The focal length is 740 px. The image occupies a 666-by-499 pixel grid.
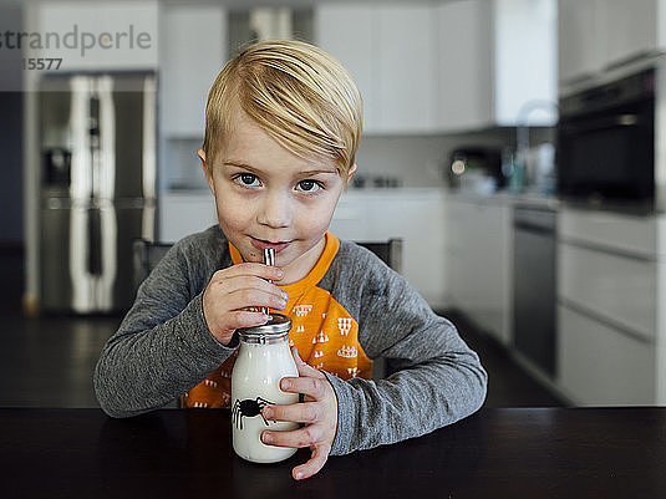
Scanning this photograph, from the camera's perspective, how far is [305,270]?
2.82ft

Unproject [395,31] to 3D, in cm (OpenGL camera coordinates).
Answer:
(45, 156, -531)

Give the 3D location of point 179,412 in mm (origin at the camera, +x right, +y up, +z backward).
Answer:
(-150, -160, -732)

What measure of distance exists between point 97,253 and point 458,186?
102 inches

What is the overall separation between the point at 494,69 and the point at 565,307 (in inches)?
84.6

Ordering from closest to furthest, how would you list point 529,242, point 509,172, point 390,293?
point 390,293 → point 529,242 → point 509,172

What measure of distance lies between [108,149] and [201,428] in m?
4.47

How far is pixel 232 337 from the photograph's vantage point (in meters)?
0.65

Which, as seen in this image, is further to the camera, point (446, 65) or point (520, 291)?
point (446, 65)

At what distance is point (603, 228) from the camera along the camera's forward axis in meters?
2.43

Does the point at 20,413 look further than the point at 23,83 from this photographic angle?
No

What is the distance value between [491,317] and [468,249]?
618 millimetres

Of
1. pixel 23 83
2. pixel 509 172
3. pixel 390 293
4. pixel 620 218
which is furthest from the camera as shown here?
pixel 509 172

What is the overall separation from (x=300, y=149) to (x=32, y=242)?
490cm

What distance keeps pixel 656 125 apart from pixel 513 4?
2.55 metres

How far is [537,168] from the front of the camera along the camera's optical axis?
14.1 feet

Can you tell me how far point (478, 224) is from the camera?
412cm

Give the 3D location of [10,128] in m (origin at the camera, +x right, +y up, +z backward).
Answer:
(-4.65, 1.74, -10.79)

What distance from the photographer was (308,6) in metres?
5.39

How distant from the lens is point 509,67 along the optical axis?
4497 millimetres

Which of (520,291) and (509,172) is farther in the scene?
(509,172)

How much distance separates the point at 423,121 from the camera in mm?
5421

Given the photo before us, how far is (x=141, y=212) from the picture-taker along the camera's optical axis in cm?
486
